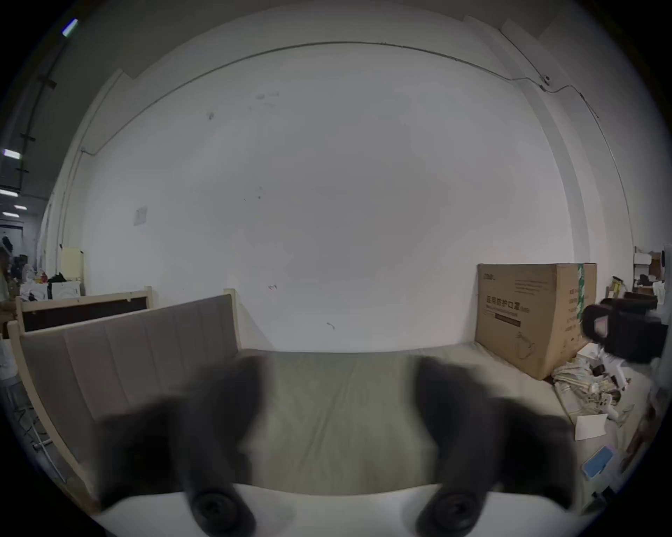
> The surface at (284, 154) or the surface at (358, 375), which one's closer? Use a full sentence.
For the surface at (358, 375) versus the surface at (284, 154), closer to the camera is the surface at (358, 375).
> Which is the closer of the two, the surface at (412, 436) or the surface at (240, 289)? Use a full sentence.
Of the surface at (240, 289) and the surface at (412, 436), the one nearer the lens is the surface at (412, 436).
> what is distance of the surface at (200, 293) to the camera
Tell me briefly.
The depth at the surface at (200, 293) is 115 centimetres.
> Now find how far the surface at (412, 436) is from the surface at (203, 169). Use a full sentence.
In the real scene, the surface at (203, 169) and the surface at (412, 436) are separated by 185 centimetres, point to point.
> Camera-to-surface at (273, 327) range? Use a full sentence.
In this image, the depth of the surface at (273, 327) is roughly 111 centimetres.
> Give me the range from the camera to the surface at (203, 169). Use a full sentence.
Relative to the camera, the surface at (203, 169) sits at a depth of 113 centimetres.
